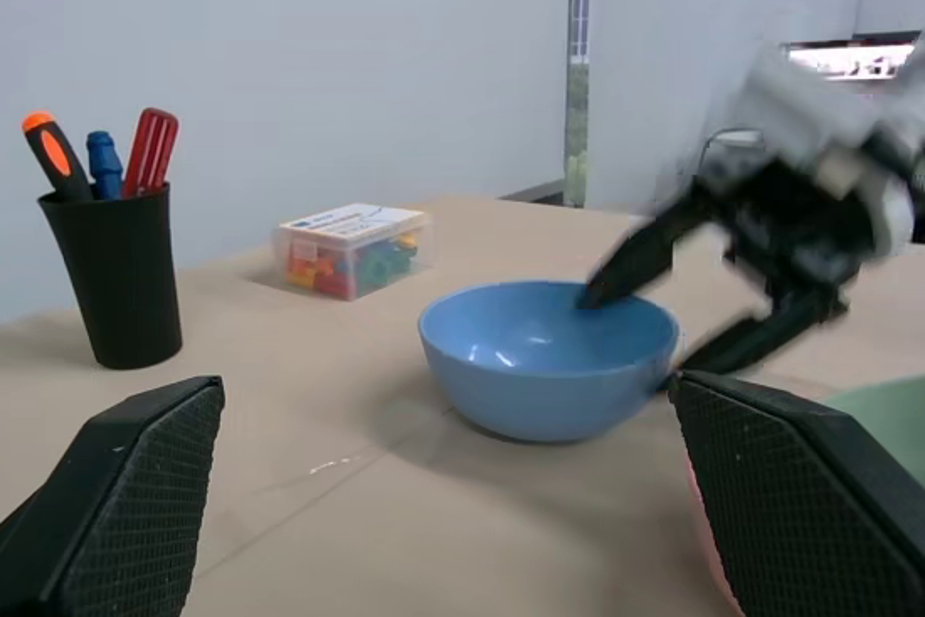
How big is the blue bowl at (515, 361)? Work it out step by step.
True size ≈ 12.0 cm
Edges: (428, 361), (673, 361)
Size in the image = 673 - 428 = 245 px
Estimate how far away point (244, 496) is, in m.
0.32
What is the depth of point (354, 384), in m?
0.43
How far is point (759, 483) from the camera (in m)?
0.08
